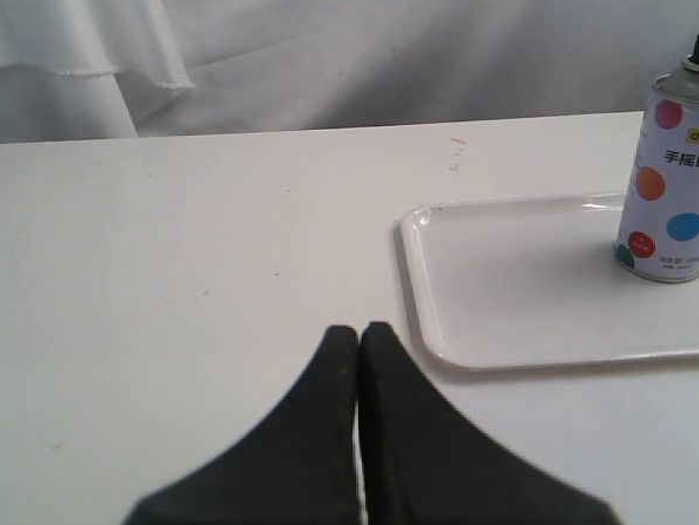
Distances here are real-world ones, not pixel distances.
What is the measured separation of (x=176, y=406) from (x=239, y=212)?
0.228m

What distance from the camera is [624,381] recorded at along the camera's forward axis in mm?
349

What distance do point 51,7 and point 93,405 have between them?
0.541 metres

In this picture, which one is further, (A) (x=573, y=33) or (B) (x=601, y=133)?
(A) (x=573, y=33)

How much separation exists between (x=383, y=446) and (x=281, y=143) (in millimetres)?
623

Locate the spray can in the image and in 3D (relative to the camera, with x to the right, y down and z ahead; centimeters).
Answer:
[677,176], at (21.3, -5.6, 37.7)

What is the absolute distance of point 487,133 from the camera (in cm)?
65.9

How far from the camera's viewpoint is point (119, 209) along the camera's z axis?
0.561 m

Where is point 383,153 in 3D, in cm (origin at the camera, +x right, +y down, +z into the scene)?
(3.8, -11.9, 63.0)

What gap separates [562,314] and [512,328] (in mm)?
38

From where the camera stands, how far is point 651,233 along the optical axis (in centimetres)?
40.7

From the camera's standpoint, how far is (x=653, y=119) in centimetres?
37.4

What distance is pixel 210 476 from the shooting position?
0.064 metres

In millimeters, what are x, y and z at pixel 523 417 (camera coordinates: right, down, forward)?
(98, 87, 333)

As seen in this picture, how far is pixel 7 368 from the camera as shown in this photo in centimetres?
39.6

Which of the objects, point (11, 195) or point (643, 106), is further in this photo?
point (643, 106)

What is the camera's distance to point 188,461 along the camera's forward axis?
1.067 feet

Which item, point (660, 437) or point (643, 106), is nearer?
point (660, 437)
